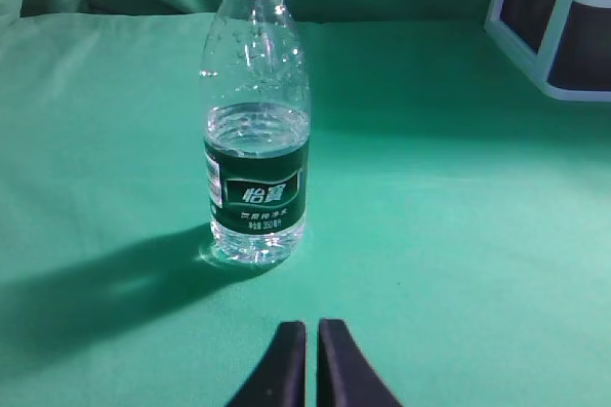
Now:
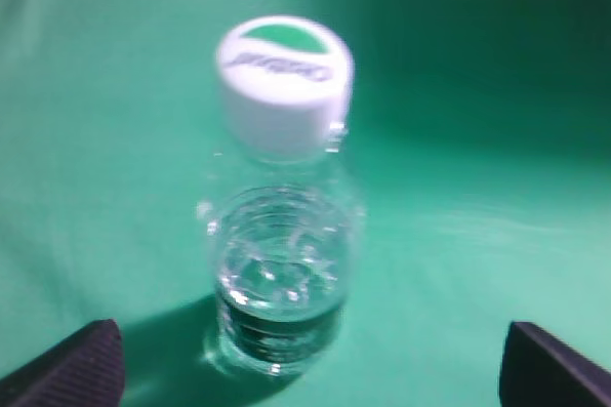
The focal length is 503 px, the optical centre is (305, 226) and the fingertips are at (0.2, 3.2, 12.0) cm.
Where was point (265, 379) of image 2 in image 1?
[248, 269]
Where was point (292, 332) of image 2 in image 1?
[266, 179]
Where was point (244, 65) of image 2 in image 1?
out of view
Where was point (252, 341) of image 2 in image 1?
[237, 203]
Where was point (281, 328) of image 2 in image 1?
[257, 172]
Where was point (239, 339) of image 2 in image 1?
[226, 209]
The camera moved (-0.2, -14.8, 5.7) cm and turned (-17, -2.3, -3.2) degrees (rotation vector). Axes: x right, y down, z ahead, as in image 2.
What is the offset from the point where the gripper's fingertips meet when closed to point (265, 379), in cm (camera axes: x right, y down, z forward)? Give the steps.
Same point in image 1: (248, 269)
Lens distortion: small
Corrected for the turn = (248, 269) rotated by (17, 2.3, 3.2) degrees = (269, 115)
Parallax in y = 115 - 379 = -264 px
Pixels from centre = 115 - 226 = -111 px
Depth = (focal length · move down - pixels from centre · move ahead) / parallax = (503 · (-14.8) - (-111) · 5.7) / (-264) = (-7444.4 - (-632.7)) / (-264) = -6811.7 / (-264) = 25.8 cm
Right of the camera = (x - centre x) · depth / focal length = (265 - 305) · 25.8 / 503 = -2.1 cm
Down from the camera = (y - centre y) · depth / focal length = (379 - 226) · 25.8 / 503 = 7.8 cm
Offset = (right, down, depth) - fingertips = (-2.1, 7.8, 25.8) - (0.2, 3.2, 12.0) = (-2.3, 4.6, 13.8) cm
Between the fingers? no
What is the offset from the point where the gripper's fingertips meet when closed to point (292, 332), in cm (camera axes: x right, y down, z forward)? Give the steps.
Same point in image 1: (266, 179)
Lens distortion: small
Corrected for the turn = (266, 179) rotated by (17, 2.3, 3.2) degrees = (291, 18)
Parallax in y = 18 - 332 = -314 px
Pixels from centre = 18 - 226 = -208 px
Depth = (focal length · move down - pixels from centre · move ahead) / parallax = (503 · (-14.8) - (-208) · 5.7) / (-314) = (-7444.4 - (-1185.6)) / (-314) = -6258.8 / (-314) = 19.9 cm
Right of the camera = (x - centre x) · depth / focal length = (292 - 305) · 19.9 / 503 = -0.5 cm
Down from the camera = (y - centre y) · depth / focal length = (332 - 226) · 19.9 / 503 = 4.2 cm
Offset = (right, down, depth) - fingertips = (-0.5, 4.2, 19.9) - (0.2, 3.2, 12.0) = (-0.7, 1.0, 7.9) cm
Between the fingers? no
